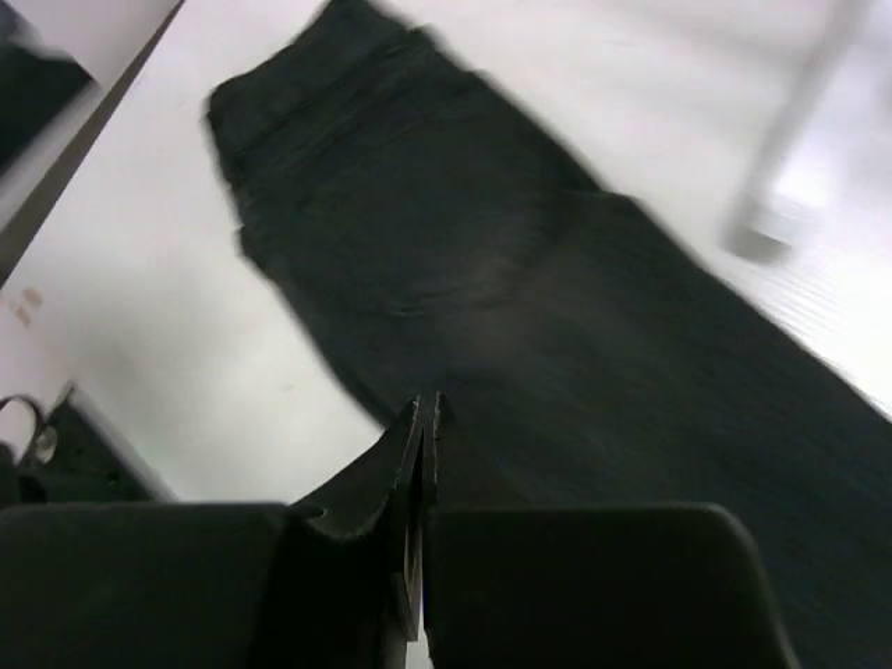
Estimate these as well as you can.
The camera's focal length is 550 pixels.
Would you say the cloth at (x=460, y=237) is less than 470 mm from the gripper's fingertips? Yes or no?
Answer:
yes
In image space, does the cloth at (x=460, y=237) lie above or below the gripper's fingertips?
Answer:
above
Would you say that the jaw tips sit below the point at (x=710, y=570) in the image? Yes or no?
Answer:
no
